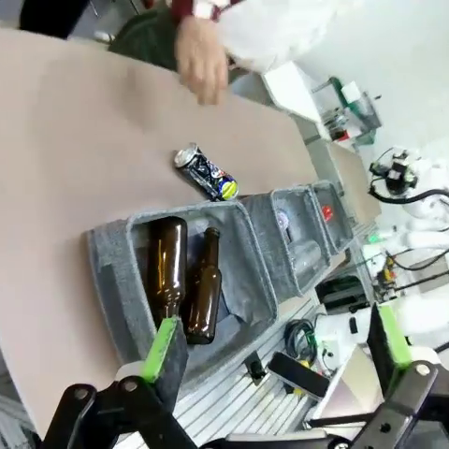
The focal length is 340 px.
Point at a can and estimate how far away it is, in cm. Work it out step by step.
Position in the image: (195, 166)
Opposite edges: (197, 184), (214, 165)
Apparent size = √((214 - 197)² + (184 - 165)²) = 25 px
Real size ≈ 4.6 cm
Depth = focal length × real size / apparent size = 340 × 4.6 / 25 = 62.6 cm
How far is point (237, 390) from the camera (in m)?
0.739
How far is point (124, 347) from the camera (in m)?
0.389
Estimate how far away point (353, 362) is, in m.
1.191
